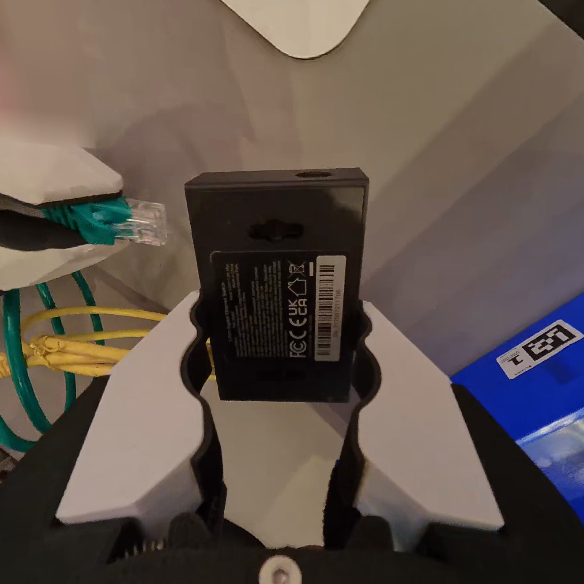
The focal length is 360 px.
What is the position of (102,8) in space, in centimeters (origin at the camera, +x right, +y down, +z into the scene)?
(-11.9, -17.4, 24.2)

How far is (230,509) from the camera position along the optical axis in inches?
13.11

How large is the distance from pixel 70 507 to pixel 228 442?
0.901 feet

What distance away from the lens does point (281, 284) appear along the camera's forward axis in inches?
4.55

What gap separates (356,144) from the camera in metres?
0.23

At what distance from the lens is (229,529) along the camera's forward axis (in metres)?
0.33

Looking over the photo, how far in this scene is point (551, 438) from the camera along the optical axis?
0.24m

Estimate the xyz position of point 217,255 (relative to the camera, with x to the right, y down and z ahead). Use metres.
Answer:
(-0.024, -0.010, 0.113)

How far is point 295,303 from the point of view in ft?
0.39

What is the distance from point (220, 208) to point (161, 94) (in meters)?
0.18

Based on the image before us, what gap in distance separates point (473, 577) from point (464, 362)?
0.712 feet

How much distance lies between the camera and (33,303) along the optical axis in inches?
12.63

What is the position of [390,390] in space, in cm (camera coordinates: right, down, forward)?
(2.4, 2.5, 8.7)

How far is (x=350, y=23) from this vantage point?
8.37 inches

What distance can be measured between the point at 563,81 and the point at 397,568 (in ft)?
0.80

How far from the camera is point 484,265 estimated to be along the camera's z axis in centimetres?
22.9
